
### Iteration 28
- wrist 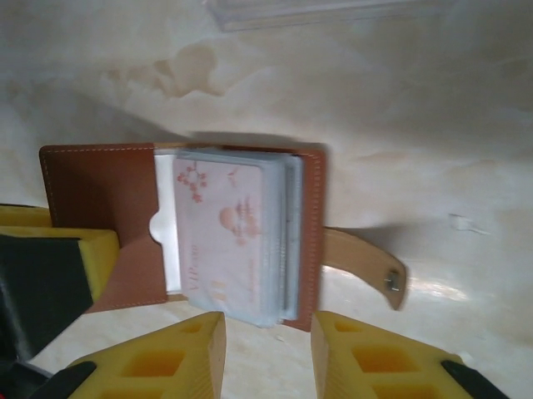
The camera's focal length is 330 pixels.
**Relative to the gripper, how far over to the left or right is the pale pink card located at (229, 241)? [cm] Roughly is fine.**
left by 2 cm

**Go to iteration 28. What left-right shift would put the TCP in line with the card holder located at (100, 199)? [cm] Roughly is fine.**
left by 9 cm


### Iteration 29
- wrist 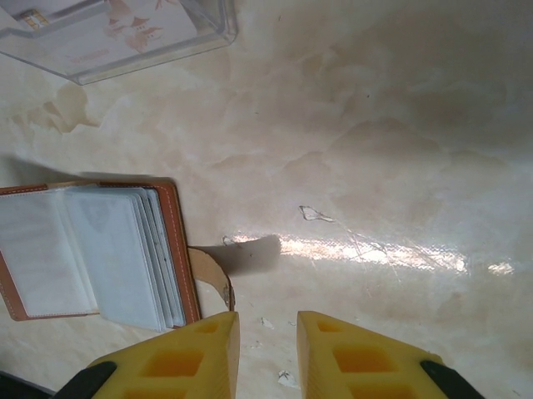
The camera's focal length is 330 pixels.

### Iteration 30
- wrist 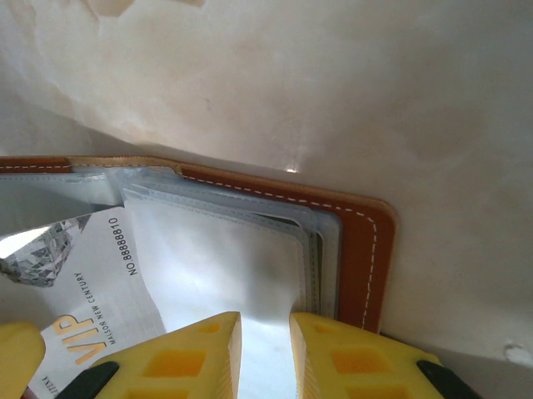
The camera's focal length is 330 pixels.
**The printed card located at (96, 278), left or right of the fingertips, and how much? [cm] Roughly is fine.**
left by 6 cm

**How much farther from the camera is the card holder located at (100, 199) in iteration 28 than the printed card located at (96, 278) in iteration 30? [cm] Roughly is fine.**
8 cm


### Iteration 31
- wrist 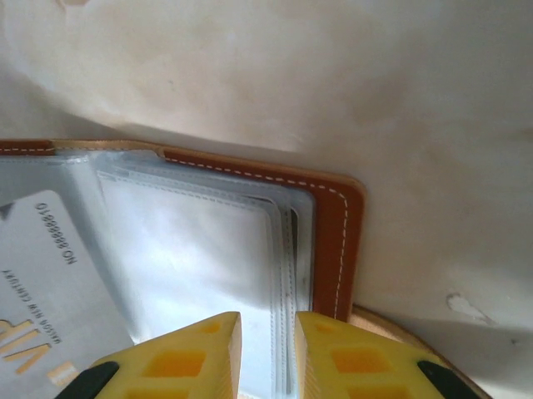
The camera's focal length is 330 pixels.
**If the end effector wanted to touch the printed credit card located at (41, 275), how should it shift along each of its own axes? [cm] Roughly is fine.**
left by 7 cm, up by 1 cm and forward by 2 cm

